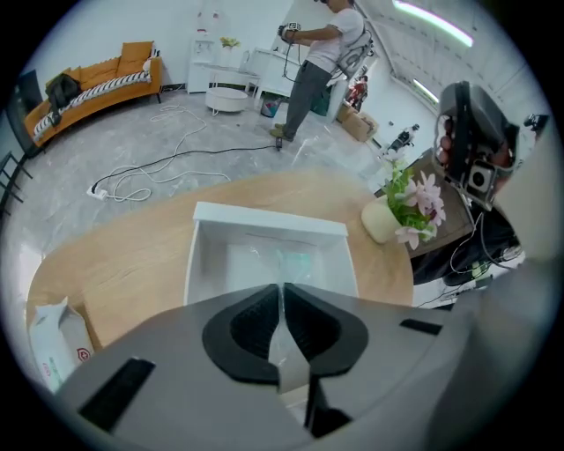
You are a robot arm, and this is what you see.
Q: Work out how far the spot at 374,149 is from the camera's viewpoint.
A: roughly 130.0 in
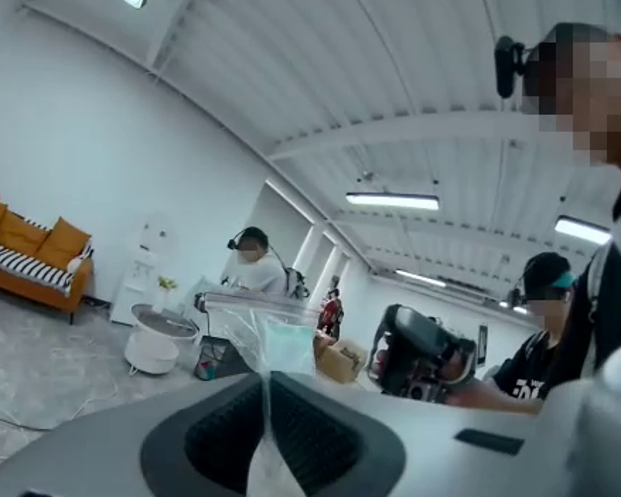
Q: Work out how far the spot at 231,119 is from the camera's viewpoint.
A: roughly 97.3 in
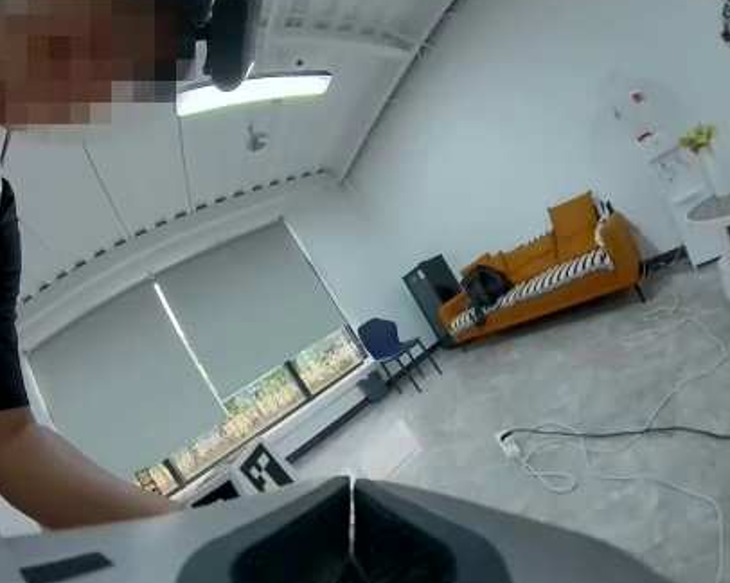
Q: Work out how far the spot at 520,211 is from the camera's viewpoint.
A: roughly 94.1 in
